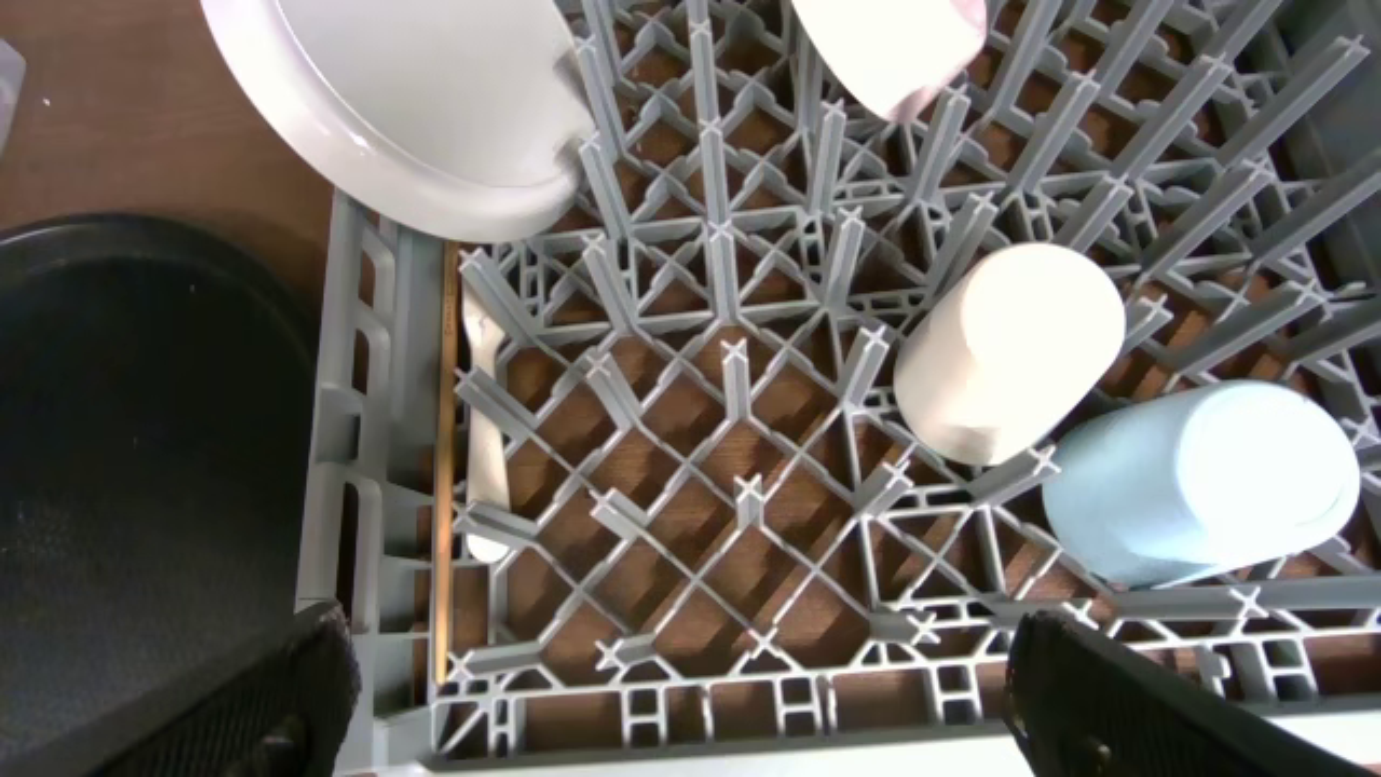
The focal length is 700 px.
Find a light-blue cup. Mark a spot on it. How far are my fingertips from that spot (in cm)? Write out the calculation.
Where the fingertips would meet: at (683, 644), depth ≈ 9.5 cm
Light-blue cup: at (1205, 484), depth ≈ 22.7 cm
Ahead = object depth - fingertip depth = 22.7 - 9.5 = 13.2 cm
Right of the fingertips ≈ 17.0 cm
Down from the fingertips ≈ -0.3 cm
Straight-line distance = √(ahead² + right² + down²) = √(13.2² + 17.0² + (-0.3)²) = 21.5 cm
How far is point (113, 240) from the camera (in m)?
0.418
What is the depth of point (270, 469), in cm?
37.1
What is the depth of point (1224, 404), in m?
0.232
